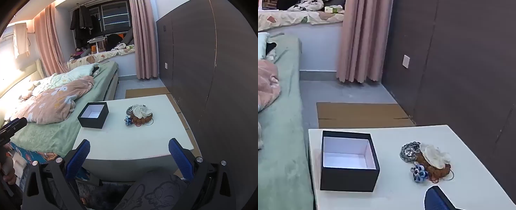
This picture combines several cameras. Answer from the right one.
Depth-wise, the dark panelled wall at 512,61 or the open black box at 349,161: which comes first? Answer in JSON.
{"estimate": "open black box"}
Checking: how far is point 319,161 from my camera right now, in inches? Answer in JSON.
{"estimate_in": 17.3}
Is point 324,103 nearer to the camera than point 493,11, or the other way round? Answer in JSON.
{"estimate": "point 493,11"}
Find the distance between point 376,167 and the camera. Give it in inches. Answer in JSON.
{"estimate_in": 15.2}
